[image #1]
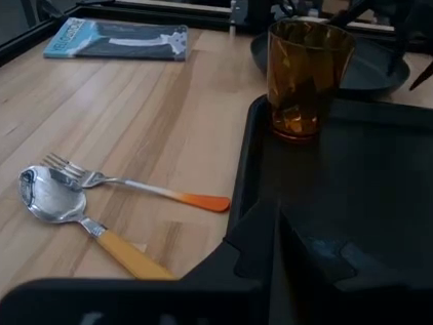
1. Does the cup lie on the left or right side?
right
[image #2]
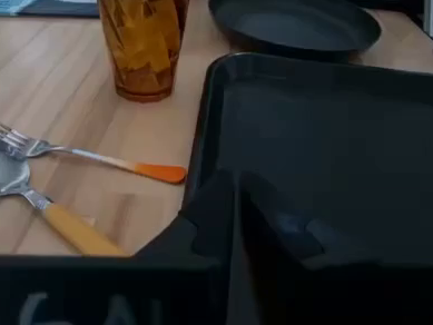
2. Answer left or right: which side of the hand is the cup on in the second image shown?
left
